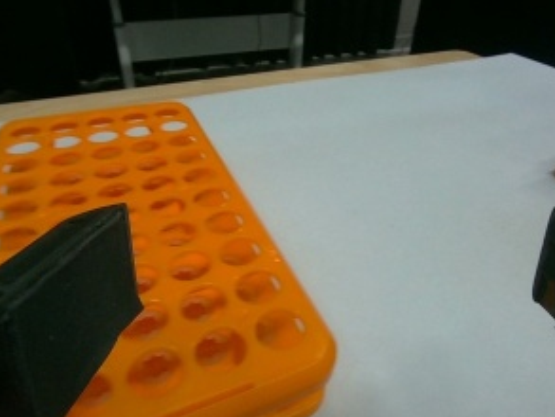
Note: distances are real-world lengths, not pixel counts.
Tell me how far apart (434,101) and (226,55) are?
1913mm

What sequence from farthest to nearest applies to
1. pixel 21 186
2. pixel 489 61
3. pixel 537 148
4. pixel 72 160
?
pixel 489 61, pixel 537 148, pixel 72 160, pixel 21 186

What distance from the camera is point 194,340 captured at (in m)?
0.15

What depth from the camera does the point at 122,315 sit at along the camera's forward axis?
3.30 inches

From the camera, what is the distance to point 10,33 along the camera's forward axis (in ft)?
5.04

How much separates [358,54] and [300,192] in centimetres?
246.4

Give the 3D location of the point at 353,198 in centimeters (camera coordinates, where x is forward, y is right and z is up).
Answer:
(30.5, 5.7, 0.8)

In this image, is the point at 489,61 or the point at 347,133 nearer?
the point at 347,133

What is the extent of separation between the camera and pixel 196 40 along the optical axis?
5.635 ft

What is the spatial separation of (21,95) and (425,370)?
1.96 metres

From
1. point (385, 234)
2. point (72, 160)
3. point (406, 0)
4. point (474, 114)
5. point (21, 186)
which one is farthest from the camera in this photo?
point (406, 0)

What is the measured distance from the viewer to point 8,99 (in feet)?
5.75

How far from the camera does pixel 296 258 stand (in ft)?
0.82

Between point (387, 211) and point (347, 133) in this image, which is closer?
point (387, 211)

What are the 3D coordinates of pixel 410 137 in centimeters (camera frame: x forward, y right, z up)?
(39.0, 12.8, 6.8)

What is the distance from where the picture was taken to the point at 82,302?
7.2cm

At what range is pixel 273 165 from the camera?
33.7cm

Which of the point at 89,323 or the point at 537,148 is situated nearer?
the point at 89,323

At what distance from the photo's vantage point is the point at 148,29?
161.3 centimetres

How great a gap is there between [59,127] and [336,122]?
0.24 metres

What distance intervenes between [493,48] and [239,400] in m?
1.42

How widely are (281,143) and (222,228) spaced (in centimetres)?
18.4

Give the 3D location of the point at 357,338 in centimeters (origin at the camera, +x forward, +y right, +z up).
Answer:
(20.6, 4.0, -6.5)
